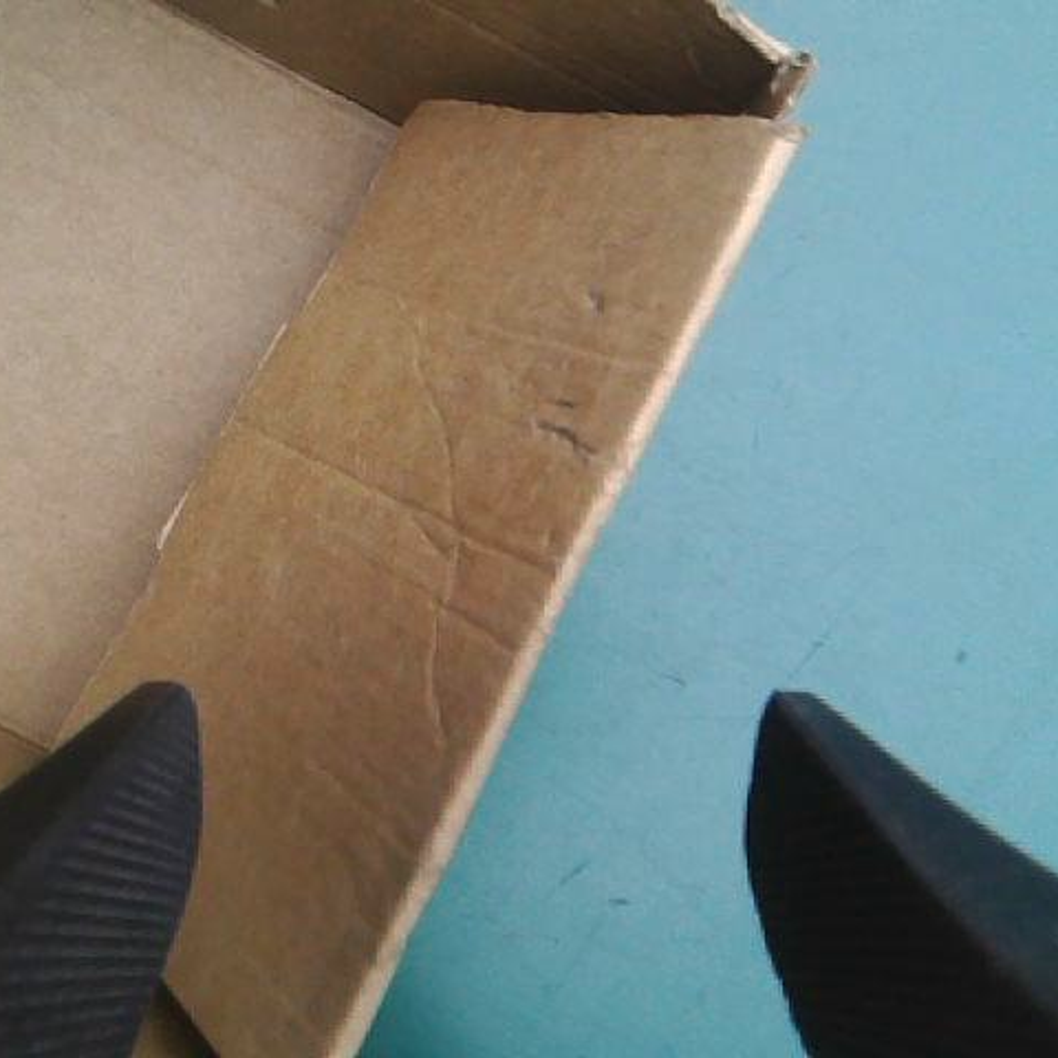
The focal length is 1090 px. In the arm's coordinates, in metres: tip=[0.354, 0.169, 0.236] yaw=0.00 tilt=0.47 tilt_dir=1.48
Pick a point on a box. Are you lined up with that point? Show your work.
Box: at (54, 486)
Spot straight below the gripper: (458, 717)
Offset right in the picture: about -0.095 m
Offset up in the picture: about 0.044 m
Picture right, in the arm's axes = (cos(yaw), sin(yaw)) = (cos(0.00), sin(0.00)) = (1.000, 0.000)
Picture up, in the arm's axes = (-sin(yaw), cos(yaw)) = (0.000, 1.000)
Move = offset right * picture right + offset up * picture up = -0.095 * (1.000, 0.000) + 0.044 * (0.000, 1.000) = (-0.095, 0.044) m
Target = tip + move = (0.354, 0.169) + (-0.095, 0.044) = (0.259, 0.213) m
Length of the move = sqrt((-0.095)^2 + 0.044^2) = 0.105 m
Lined up (within 0.02 m)? 0.105 >= 0.02, so no
